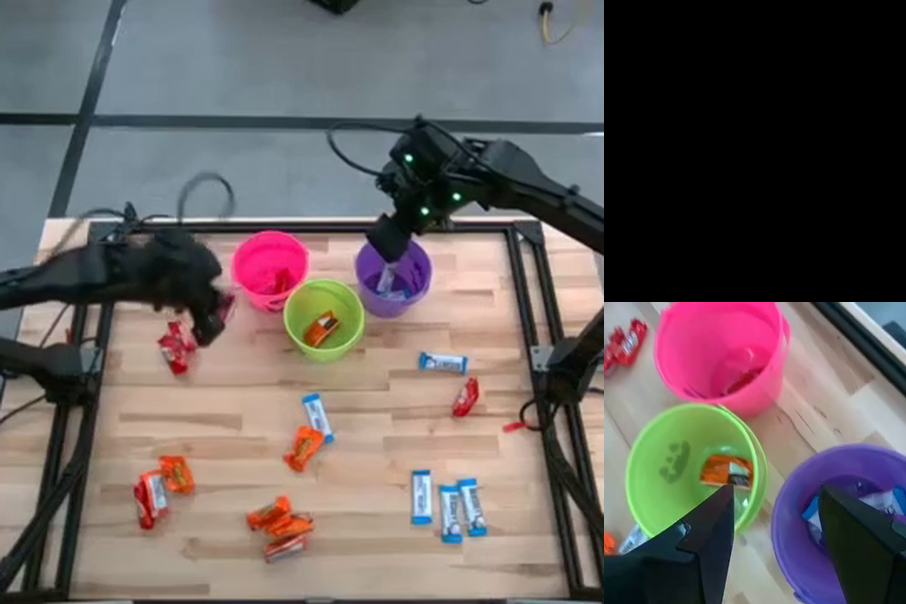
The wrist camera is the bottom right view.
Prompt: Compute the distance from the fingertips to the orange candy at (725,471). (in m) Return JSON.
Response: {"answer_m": 0.256}

